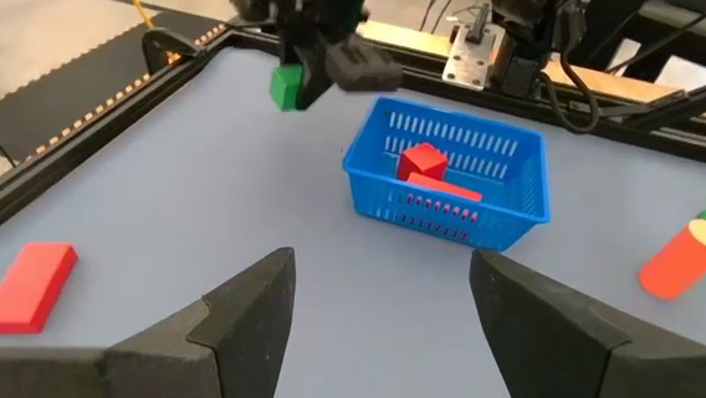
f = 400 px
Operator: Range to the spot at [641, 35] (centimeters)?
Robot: Approx. 63.9 cm.
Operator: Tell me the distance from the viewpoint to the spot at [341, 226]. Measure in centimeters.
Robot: Approx. 33.7 cm.
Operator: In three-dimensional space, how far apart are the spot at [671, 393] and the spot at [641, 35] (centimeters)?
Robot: Approx. 77.7 cm.
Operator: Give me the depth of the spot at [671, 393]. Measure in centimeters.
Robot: Approx. 4.8 cm.
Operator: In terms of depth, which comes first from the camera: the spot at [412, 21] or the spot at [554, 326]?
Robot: The spot at [554, 326].
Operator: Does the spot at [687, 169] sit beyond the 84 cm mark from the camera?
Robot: No.
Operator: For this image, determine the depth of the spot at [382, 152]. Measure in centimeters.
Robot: Approx. 39.5 cm.
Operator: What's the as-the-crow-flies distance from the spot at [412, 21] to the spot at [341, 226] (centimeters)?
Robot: Approx. 290.6 cm.
